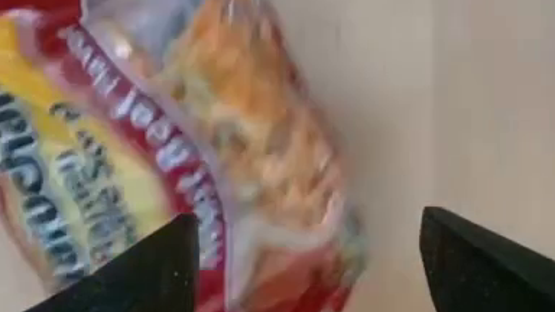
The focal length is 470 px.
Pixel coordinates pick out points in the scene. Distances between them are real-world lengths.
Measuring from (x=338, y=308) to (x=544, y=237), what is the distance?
0.286 feet

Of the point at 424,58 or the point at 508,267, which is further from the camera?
the point at 424,58

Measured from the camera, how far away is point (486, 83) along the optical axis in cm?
16.7

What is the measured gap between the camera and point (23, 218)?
0.133 meters

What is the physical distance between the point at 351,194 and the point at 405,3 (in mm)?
69

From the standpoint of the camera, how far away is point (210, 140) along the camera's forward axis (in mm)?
128

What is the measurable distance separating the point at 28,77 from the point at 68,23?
0.019 m

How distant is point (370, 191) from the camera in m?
0.171

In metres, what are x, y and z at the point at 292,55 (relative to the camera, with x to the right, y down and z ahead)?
(0.005, -0.034, 0.161)

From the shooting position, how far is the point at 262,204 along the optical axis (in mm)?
133

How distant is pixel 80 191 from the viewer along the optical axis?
129 mm

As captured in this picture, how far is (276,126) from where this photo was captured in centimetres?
13.1

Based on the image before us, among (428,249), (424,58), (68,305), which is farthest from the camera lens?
(424,58)

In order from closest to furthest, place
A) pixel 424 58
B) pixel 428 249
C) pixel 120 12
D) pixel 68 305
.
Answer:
pixel 68 305
pixel 428 249
pixel 120 12
pixel 424 58

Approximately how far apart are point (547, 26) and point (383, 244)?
9.6cm

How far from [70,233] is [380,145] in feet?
0.349

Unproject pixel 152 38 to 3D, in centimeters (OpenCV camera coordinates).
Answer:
(-3.4, -3.2, 12.5)

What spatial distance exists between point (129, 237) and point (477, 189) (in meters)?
0.124

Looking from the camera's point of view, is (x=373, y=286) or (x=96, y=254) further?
(x=373, y=286)

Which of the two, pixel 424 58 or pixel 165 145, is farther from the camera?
pixel 424 58

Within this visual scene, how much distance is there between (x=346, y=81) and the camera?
16.3 cm

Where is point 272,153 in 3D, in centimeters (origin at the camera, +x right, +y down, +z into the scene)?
(-0.2, -0.1, 13.2)

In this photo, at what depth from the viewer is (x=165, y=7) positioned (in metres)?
0.125
